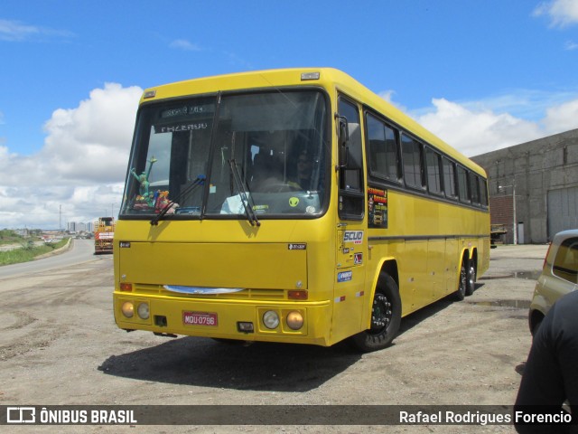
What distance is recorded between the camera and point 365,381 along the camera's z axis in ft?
19.6

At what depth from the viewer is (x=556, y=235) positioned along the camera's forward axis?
6113 mm

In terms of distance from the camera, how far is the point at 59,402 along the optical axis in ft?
17.7

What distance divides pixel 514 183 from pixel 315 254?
5313 cm

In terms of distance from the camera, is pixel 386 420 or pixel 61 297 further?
pixel 61 297

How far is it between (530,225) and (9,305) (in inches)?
1953

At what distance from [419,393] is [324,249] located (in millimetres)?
1748

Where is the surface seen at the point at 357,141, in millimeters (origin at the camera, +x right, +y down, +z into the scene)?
(760, -840, 6051)

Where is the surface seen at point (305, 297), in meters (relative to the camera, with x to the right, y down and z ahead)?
(0.17, 0.81, 5.47)

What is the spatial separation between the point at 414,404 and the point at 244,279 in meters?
2.06

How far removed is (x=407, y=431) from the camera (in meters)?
4.54

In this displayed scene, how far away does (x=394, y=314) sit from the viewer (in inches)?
296

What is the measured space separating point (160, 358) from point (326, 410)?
3.05m

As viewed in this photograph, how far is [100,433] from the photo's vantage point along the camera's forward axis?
15.0 ft

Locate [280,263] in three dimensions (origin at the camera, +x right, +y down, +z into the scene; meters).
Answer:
(-0.09, 0.47, 5.54)

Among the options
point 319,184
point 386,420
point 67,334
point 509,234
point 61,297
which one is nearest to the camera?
point 386,420

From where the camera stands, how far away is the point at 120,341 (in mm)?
8477

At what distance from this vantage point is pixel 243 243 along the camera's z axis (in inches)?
223

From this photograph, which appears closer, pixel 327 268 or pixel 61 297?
pixel 327 268

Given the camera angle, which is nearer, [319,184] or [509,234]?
[319,184]

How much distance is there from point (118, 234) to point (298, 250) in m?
2.30

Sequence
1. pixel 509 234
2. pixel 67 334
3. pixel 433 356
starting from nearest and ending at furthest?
1. pixel 433 356
2. pixel 67 334
3. pixel 509 234

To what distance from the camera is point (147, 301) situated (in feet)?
20.0
